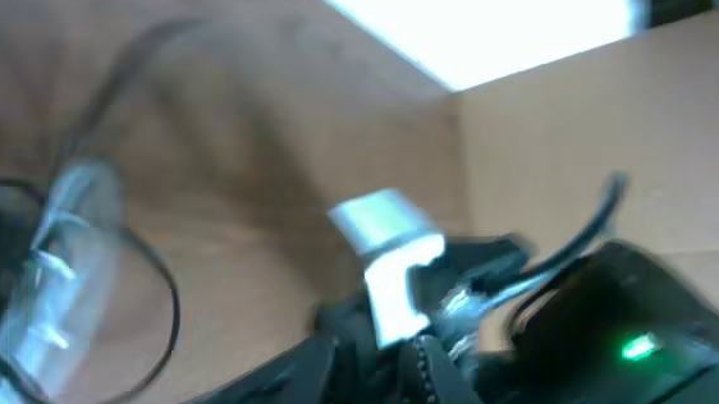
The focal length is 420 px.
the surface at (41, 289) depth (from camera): 27.7 cm
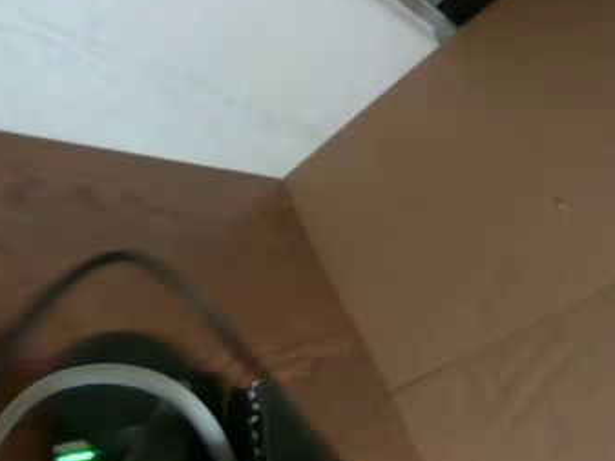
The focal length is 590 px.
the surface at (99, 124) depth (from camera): 70.5 cm
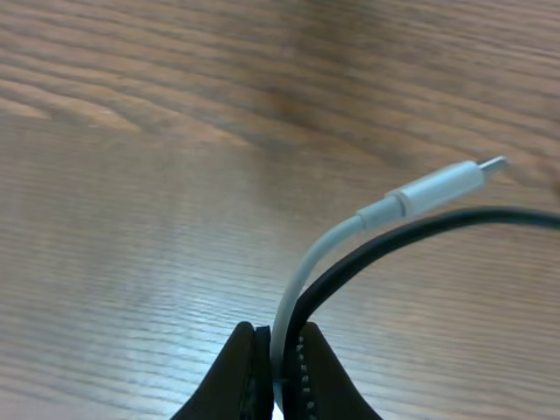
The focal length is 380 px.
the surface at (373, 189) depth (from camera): 25.1 cm
